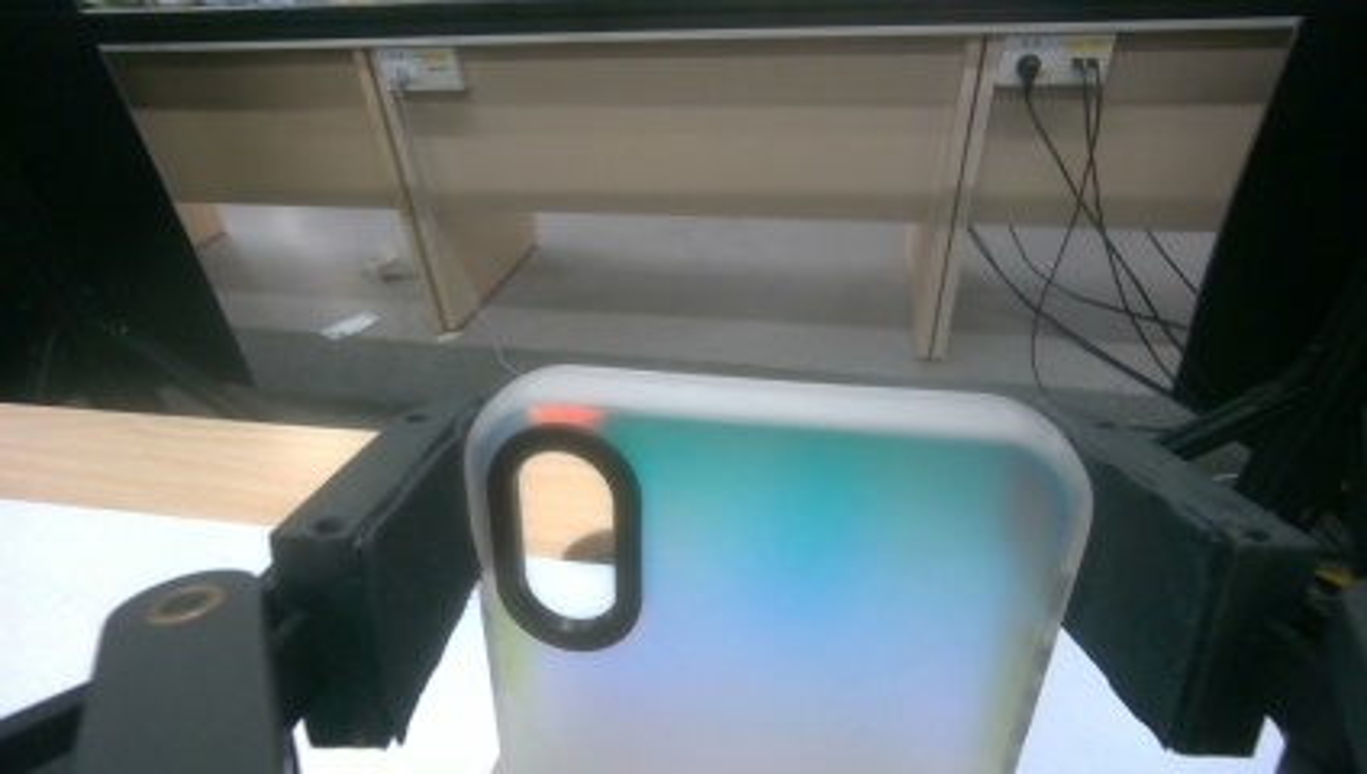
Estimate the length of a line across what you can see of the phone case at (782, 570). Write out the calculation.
Real size ≈ 7.1 cm
Opposite edges: (485, 570), (1075, 570)
Size in the image = 1075 - 485 = 590 px
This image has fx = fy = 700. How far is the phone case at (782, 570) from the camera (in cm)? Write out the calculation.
Distance = focal length * real size / size in the image = 700 * 7.1 / 590 = 8.4 cm
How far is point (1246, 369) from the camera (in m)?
1.05
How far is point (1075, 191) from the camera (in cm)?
130.0
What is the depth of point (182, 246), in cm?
120.2
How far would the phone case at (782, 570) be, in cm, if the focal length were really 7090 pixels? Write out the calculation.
Distance = focal length * real size / size in the image = 7090 * 7.1 / 590 = 85.3 cm
